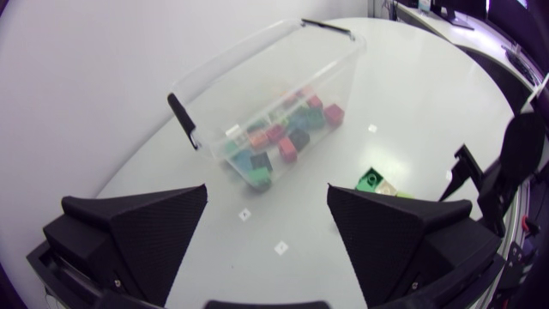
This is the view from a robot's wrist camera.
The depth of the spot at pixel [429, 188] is 248 mm.
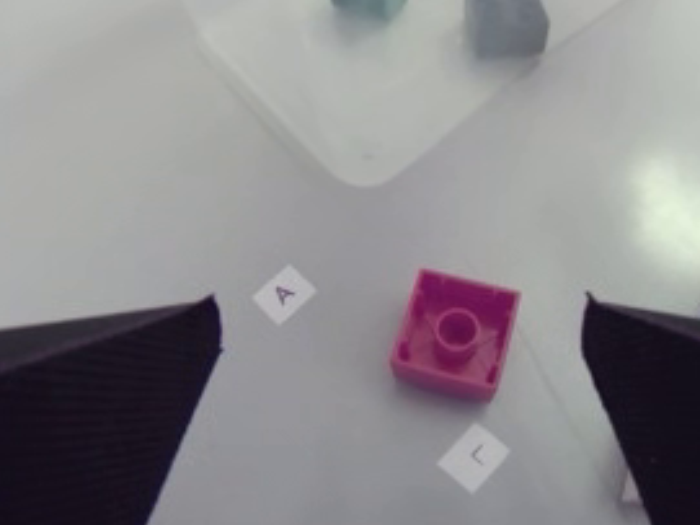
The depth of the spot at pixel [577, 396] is 176 mm.
